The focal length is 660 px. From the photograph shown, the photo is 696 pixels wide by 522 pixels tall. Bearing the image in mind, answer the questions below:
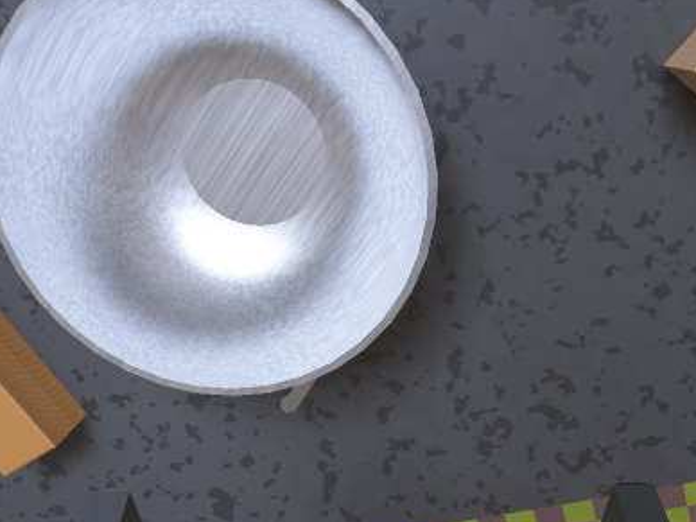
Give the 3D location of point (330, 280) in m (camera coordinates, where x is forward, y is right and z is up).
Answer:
(0.271, -0.007, -0.008)

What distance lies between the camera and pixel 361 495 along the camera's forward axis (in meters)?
0.332

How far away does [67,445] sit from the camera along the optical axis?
34.8 centimetres

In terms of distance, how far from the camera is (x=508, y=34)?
250 millimetres

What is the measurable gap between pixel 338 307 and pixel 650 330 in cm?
13.6

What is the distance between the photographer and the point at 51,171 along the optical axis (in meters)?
0.255

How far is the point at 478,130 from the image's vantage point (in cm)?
26.3

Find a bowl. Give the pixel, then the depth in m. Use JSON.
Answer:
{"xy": [207, 162], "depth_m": 0.281}

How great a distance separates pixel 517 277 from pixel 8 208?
20.0 centimetres

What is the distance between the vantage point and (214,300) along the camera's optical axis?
0.920 ft

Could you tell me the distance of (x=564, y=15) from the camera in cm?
24.4

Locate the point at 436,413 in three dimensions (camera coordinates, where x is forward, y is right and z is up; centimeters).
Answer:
(31.0, 4.2, -7.2)

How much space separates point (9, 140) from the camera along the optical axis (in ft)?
0.775

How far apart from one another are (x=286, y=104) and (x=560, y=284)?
138 millimetres
